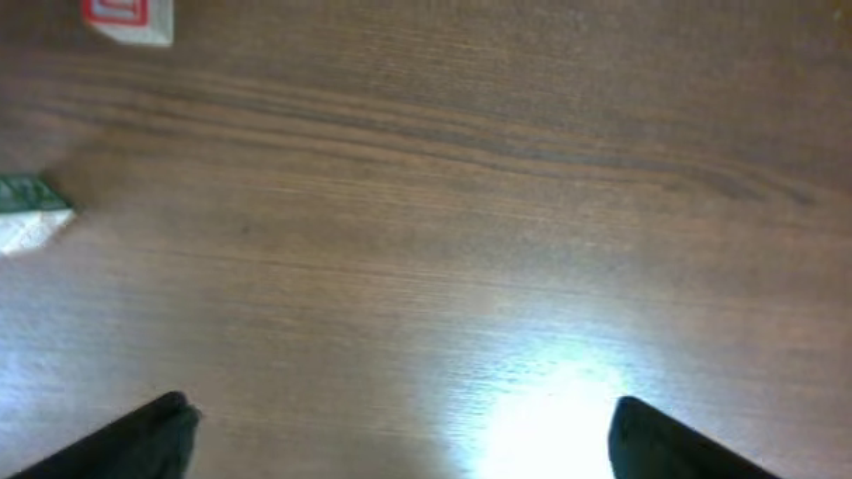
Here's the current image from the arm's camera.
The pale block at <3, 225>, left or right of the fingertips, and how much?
19.3 cm to the left
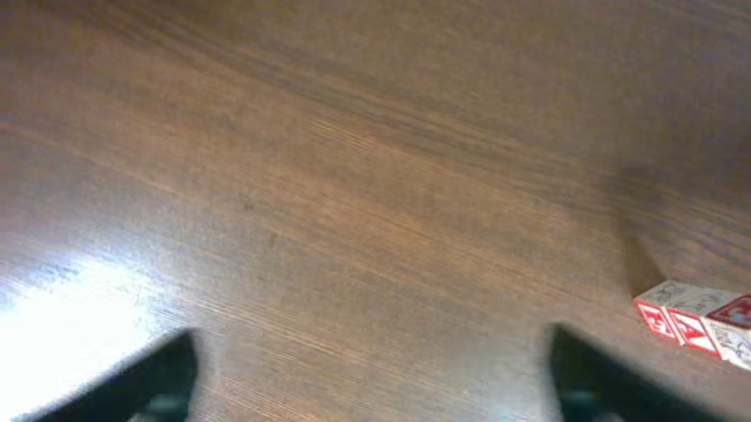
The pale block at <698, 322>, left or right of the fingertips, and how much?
20.1 cm to the right
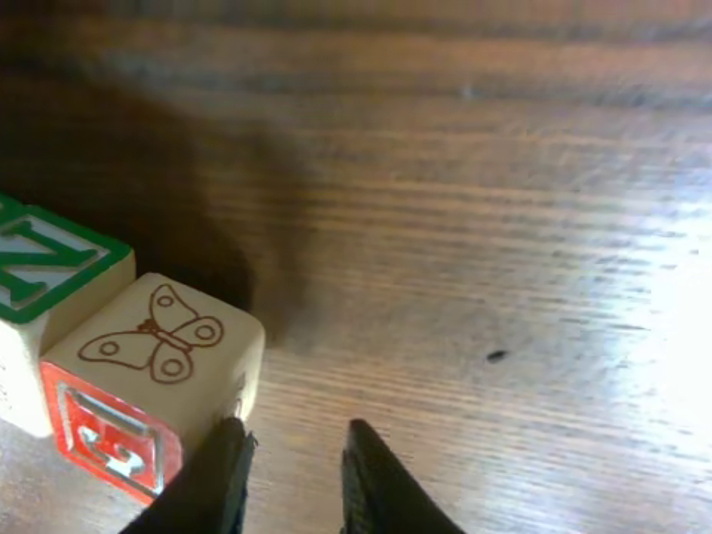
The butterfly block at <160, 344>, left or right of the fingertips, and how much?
2.4 cm to the left
